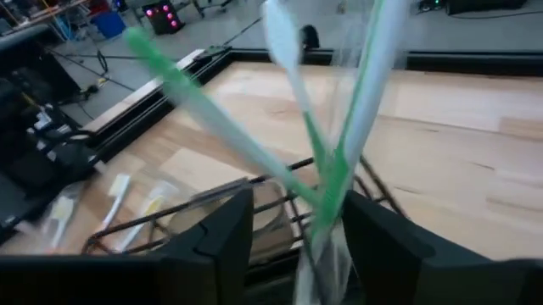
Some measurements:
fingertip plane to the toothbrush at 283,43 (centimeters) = 4.0
